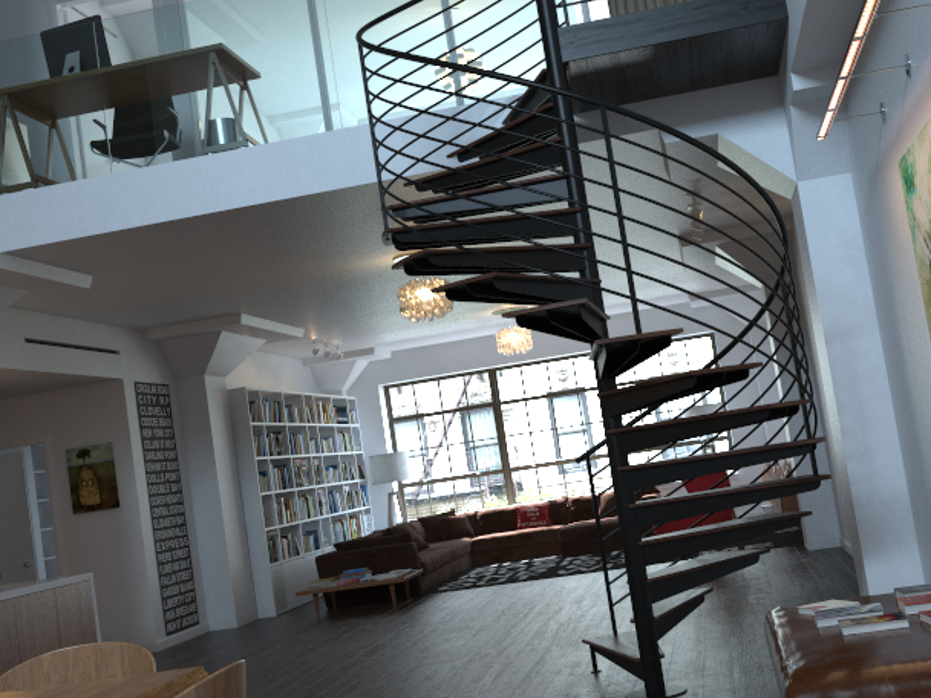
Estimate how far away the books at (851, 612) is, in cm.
504.4
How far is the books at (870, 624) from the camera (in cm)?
477.4
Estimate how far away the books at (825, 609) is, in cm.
536.5
